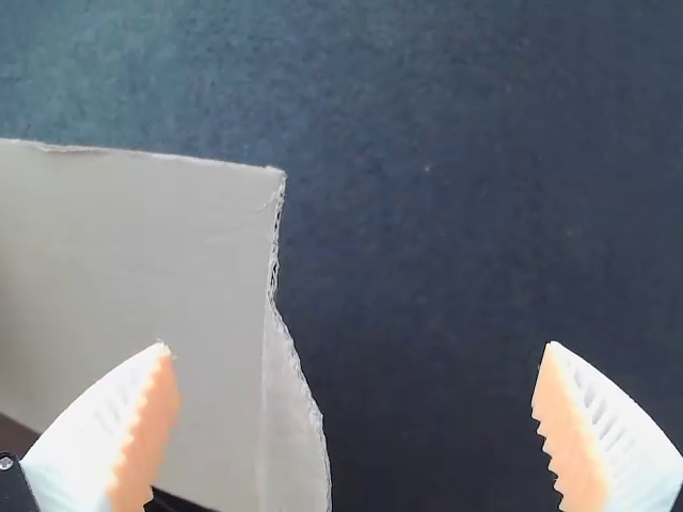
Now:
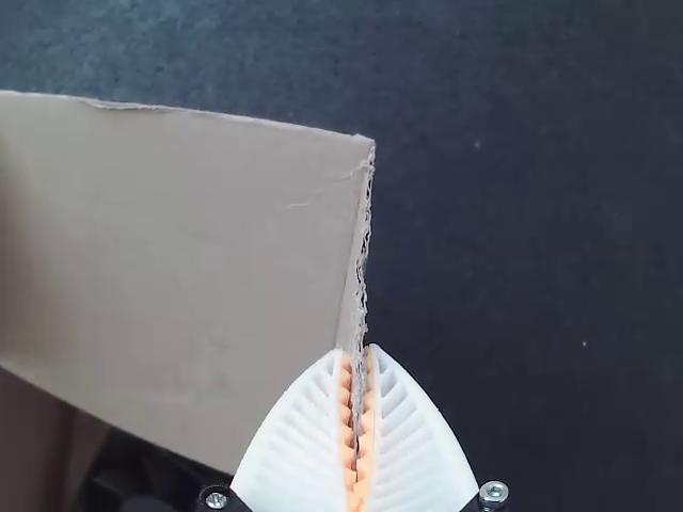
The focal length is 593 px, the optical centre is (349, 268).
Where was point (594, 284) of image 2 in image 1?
[549, 298]
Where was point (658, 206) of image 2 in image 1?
[615, 216]
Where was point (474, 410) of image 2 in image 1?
[430, 425]
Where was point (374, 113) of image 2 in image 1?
[326, 138]
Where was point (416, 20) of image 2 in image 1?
[368, 42]
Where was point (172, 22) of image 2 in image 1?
[133, 55]
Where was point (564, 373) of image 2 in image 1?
[519, 387]
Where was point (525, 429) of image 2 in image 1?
[482, 443]
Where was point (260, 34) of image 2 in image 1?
[217, 64]
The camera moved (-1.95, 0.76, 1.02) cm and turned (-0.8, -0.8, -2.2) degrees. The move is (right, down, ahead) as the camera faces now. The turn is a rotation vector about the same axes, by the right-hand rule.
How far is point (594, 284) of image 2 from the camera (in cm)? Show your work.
Match in image 1: (549, 298)
Lens distortion: too large to triangulate
Depth ≈ 28.8 cm
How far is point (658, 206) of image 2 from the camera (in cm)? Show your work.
Match in image 1: (615, 216)
Lens distortion: too large to triangulate
Depth ≈ 29.3 cm
